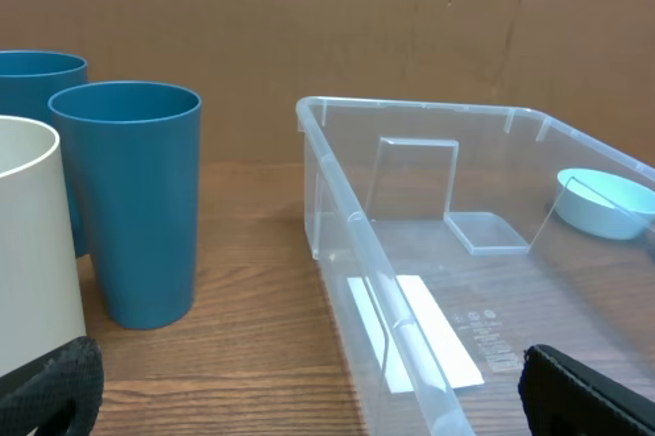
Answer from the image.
Input: how long is the thing, the bowl seen at (x=593, y=191)
A. 0.046 meters
B. 0.133 meters
C. 0.093 meters
D. 0.065 meters
Output: C.
Input: Hey, how wide's the bowl seen at (x=593, y=191)?
A. 0.056 meters
B. 0.107 meters
C. 0.206 meters
Output: A.
Input: What's the spatial distance between the blue cup seen at (x=145, y=231) and the bowl seen at (x=593, y=191)?
A. 0.378 meters
B. 0.156 meters
C. 0.243 meters
Output: A.
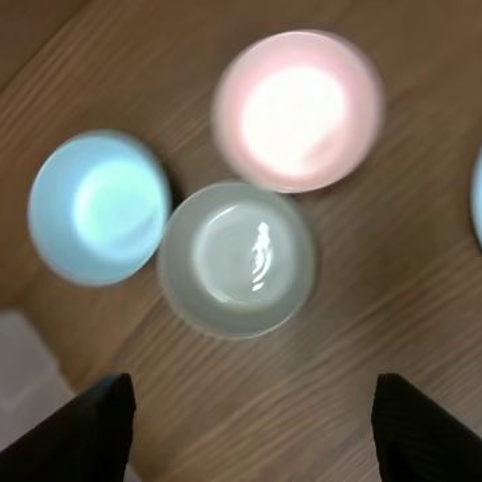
Input: Hey, how wide's the pink bowl seen at (x=297, y=101)?
A. 0.071 meters
B. 0.414 meters
C. 0.128 meters
D. 0.230 meters
Output: C.
Input: What's the spatial distance between the pink bowl seen at (x=297, y=101) and the small blue bowl seen at (x=98, y=198)?
A. 0.197 meters
B. 0.102 meters
C. 0.052 meters
Output: A.
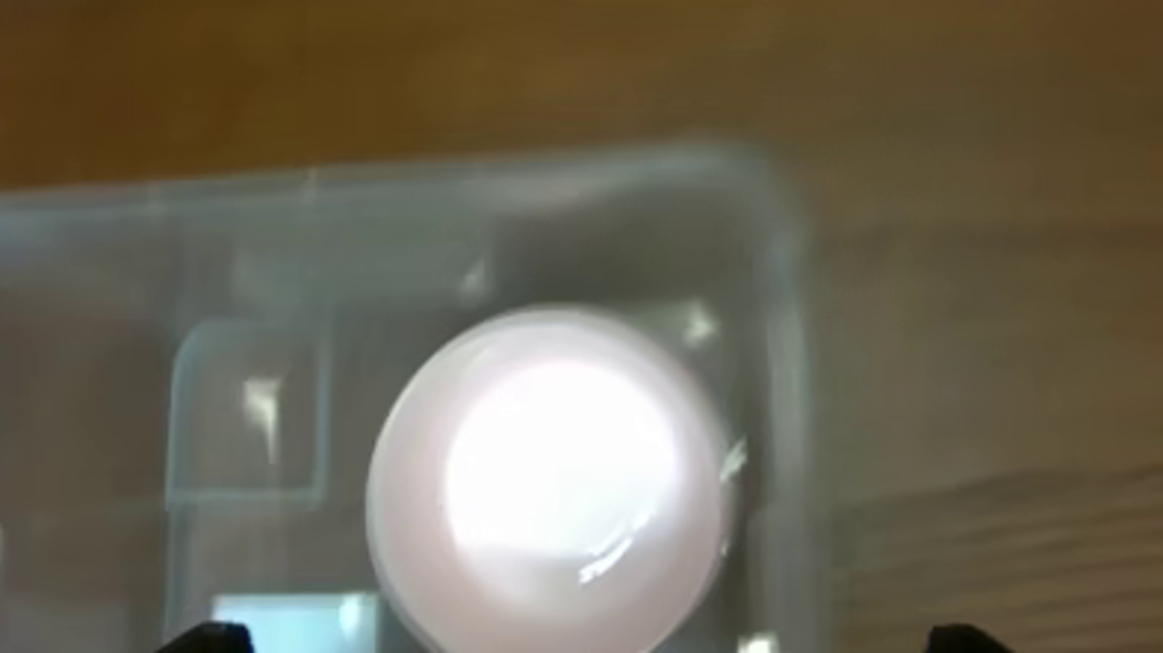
Input: Hey, how wide's the white bowl?
A. 0.124 meters
B. 0.199 meters
Output: A.
Input: What's the spatial distance between the container seen at (x=160, y=344) and the white bowl seen at (x=550, y=494)?
A. 0.063 meters
B. 0.199 meters
C. 0.112 meters
Output: B.
